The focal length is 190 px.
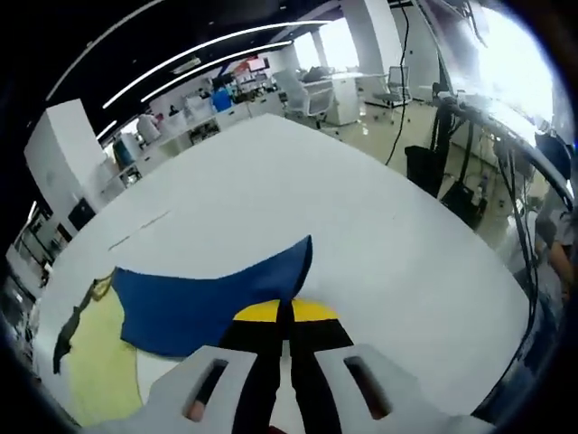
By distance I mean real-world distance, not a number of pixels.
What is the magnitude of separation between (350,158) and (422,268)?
0.834ft

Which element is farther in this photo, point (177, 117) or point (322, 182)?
point (177, 117)

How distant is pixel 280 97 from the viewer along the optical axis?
6.513 ft

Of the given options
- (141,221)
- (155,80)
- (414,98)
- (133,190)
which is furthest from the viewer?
(155,80)

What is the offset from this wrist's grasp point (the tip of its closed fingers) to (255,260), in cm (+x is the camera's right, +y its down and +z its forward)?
(-4.9, 0.0, 11.1)

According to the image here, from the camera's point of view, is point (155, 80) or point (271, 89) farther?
point (155, 80)

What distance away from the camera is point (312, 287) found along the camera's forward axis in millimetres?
190

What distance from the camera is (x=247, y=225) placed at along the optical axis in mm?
293

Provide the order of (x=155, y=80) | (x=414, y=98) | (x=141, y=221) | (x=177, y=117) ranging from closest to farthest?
(x=141, y=221)
(x=177, y=117)
(x=414, y=98)
(x=155, y=80)

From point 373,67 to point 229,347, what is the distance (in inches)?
168.55

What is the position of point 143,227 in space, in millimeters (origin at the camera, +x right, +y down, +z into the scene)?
(-376, 26, 407)

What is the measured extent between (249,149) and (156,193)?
360mm

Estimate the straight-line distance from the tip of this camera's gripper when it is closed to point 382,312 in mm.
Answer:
90

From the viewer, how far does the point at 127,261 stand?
0.32 meters

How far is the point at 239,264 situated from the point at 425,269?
225 millimetres

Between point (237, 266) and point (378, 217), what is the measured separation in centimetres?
19.6

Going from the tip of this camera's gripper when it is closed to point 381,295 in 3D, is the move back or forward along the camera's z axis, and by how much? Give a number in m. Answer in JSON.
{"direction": "forward", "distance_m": 0.032}

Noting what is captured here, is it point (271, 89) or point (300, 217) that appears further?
point (271, 89)

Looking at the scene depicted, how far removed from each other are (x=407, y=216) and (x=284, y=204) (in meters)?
0.18

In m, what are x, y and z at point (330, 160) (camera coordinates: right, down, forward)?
(0.092, -0.114, 0.363)

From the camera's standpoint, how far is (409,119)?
225.7cm

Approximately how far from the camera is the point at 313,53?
4.49 m

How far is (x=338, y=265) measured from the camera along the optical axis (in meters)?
0.20

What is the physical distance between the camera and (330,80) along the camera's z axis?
6.409 feet

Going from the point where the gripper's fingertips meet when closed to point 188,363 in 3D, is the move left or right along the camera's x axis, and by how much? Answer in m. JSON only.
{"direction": "left", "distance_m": 0.051}

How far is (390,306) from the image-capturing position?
148mm

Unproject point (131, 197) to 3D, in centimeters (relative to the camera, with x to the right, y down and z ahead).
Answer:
(-69.2, -9.0, 65.5)
